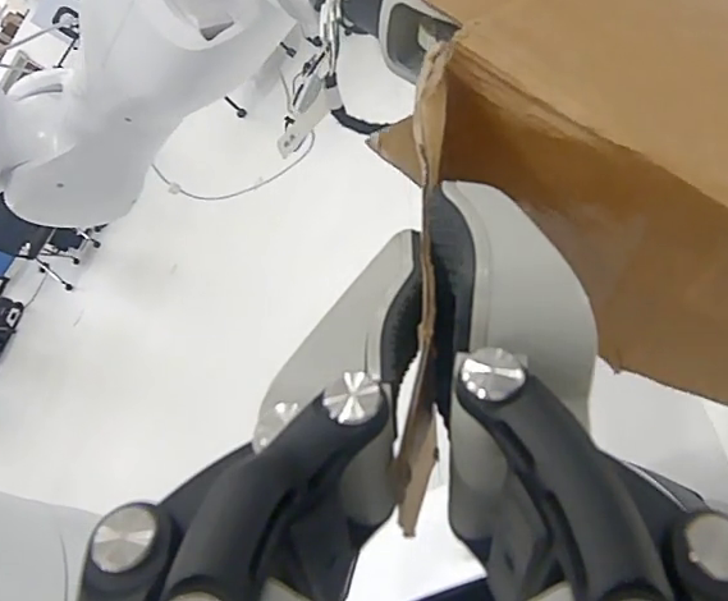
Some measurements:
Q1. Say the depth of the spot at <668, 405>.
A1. 344 millimetres.

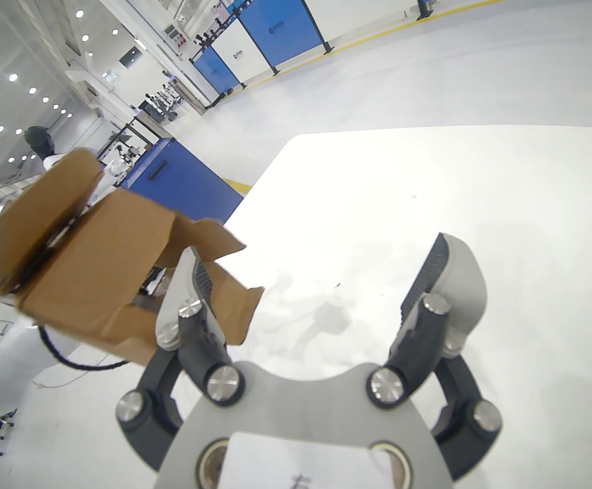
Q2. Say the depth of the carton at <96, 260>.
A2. 110 millimetres.

